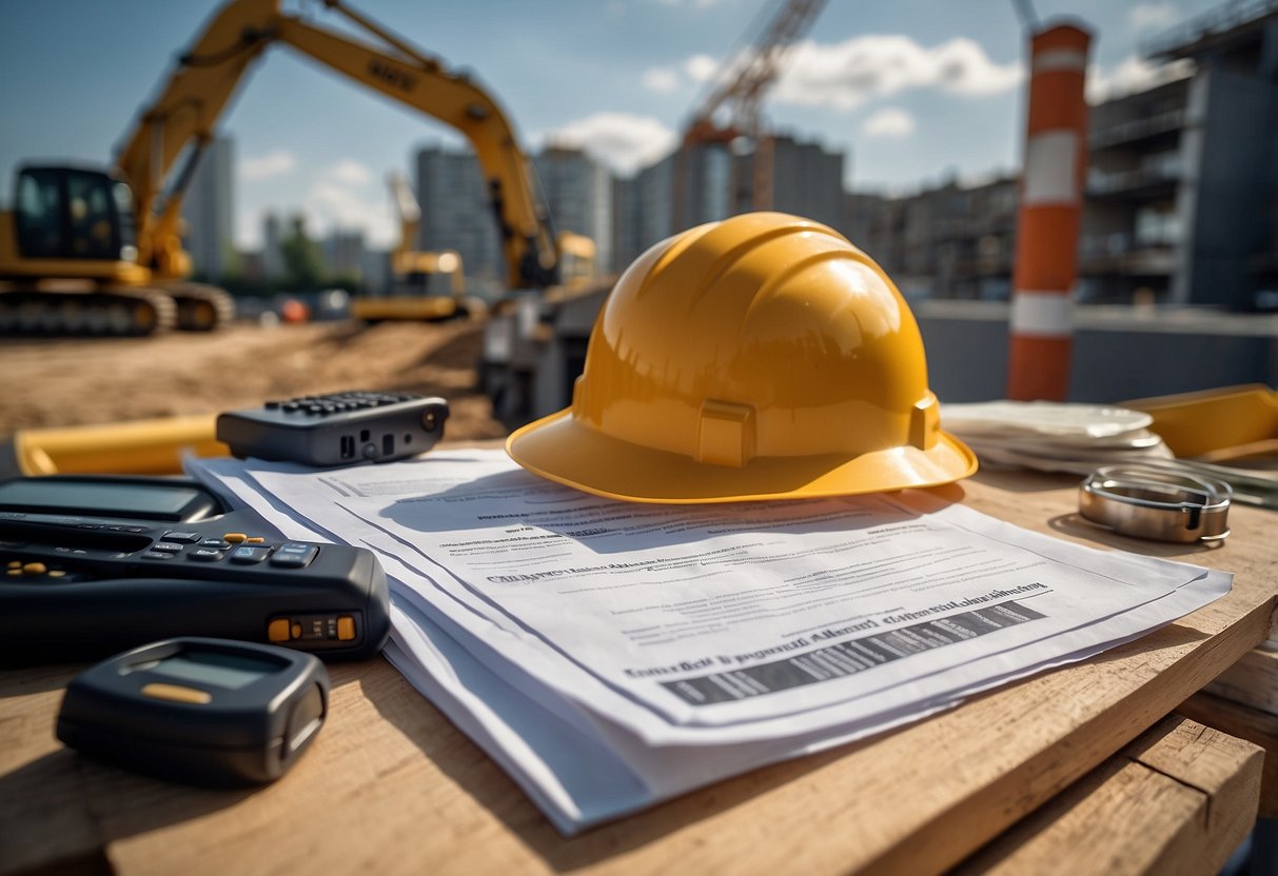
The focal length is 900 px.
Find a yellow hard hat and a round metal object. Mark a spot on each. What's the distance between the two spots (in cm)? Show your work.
Yellow hard hat: pixel (748, 378), depth: about 51.9 cm
Round metal object: pixel (1156, 503), depth: about 49.9 cm
Gap in the image plane: about 23.6 cm
Depth gap = 51.9 - 49.9 = 2.0 cm
Straight-line distance = sqrt(gap in the image plane^2 + depth gap^2) = sqrt(23.6^2 + 2.0^2) = 23.7 cm
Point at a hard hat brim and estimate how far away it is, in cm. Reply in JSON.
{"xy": [713, 481], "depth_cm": 51.6}
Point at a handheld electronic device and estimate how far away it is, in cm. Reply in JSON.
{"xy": [198, 710], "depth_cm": 27.3}
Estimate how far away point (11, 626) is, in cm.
32.8
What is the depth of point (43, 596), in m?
0.329
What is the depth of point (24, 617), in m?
0.328
